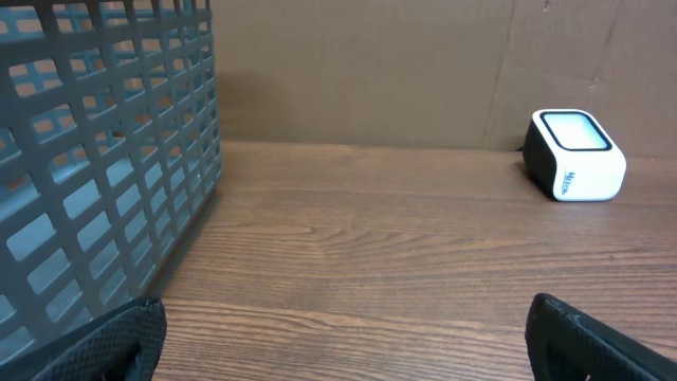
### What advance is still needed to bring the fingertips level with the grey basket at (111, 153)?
about 13.4 centimetres

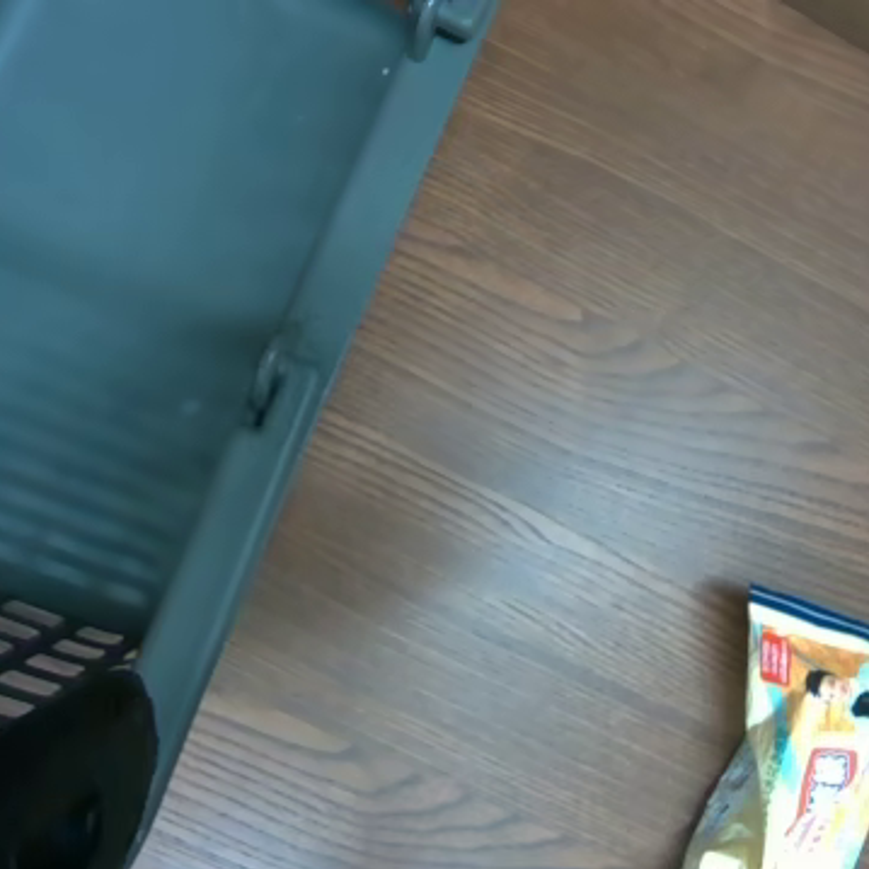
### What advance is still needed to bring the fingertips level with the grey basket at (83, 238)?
about 36.4 centimetres

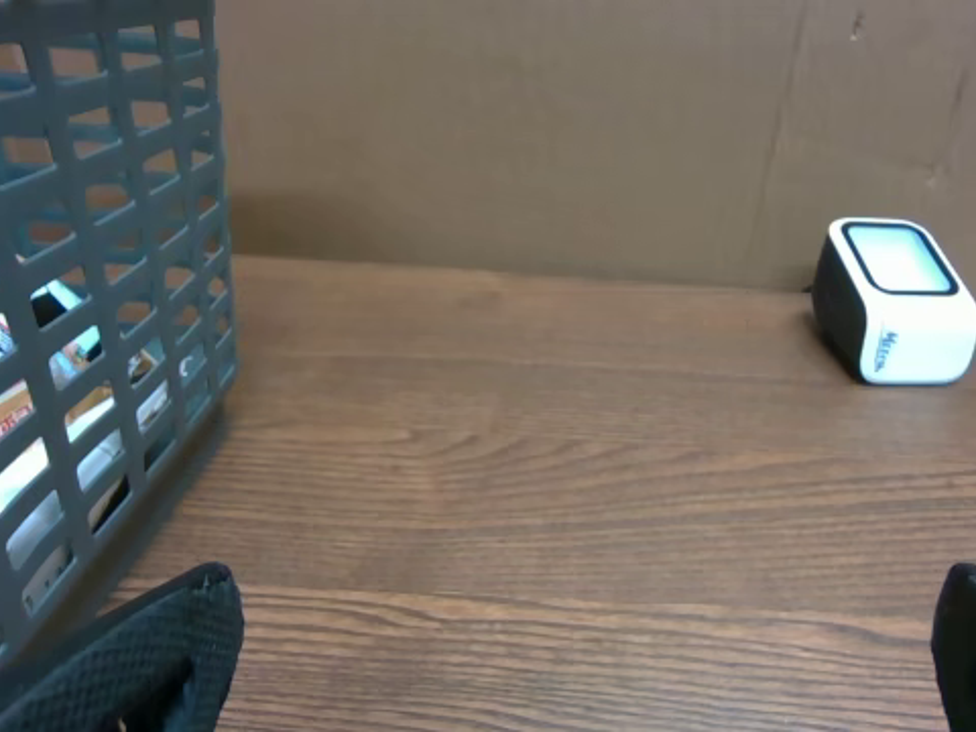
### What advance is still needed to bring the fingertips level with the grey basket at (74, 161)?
about 17.1 centimetres

